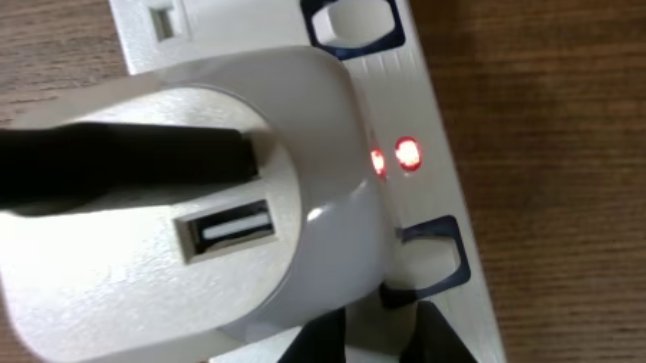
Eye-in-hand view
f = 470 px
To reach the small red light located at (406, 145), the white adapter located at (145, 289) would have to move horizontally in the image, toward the right.
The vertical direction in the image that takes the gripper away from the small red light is down.
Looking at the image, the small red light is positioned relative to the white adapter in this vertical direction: up.
